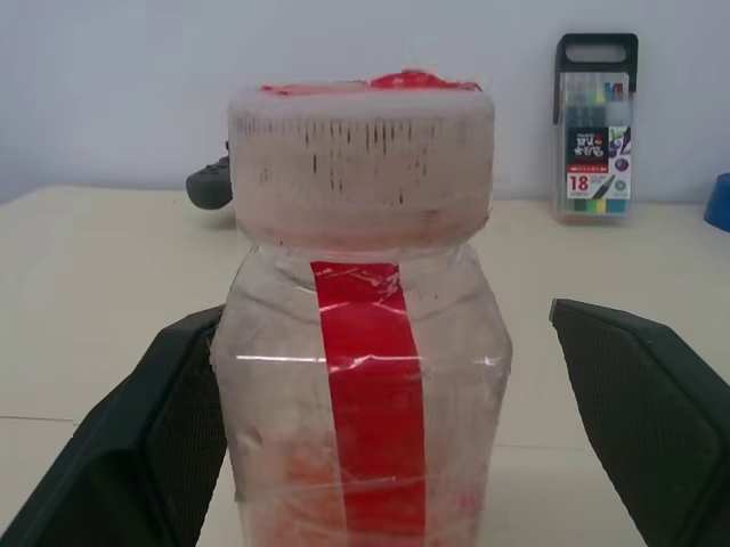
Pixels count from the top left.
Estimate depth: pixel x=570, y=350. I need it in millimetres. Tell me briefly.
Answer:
From where the picture was taken, pixel x=570, y=350 is about 93 millimetres away.
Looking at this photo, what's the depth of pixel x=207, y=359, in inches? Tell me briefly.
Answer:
From the lens, pixel x=207, y=359 is about 3.0 inches away.
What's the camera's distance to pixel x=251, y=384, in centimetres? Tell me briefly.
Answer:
The camera is separated from pixel x=251, y=384 by 7.1 centimetres.
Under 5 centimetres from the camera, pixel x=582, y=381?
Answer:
No.
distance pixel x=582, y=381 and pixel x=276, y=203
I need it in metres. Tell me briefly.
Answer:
Measured in 3D, the distance from pixel x=582, y=381 to pixel x=276, y=203 is 0.068 metres.
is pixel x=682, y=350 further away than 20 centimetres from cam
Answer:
No.
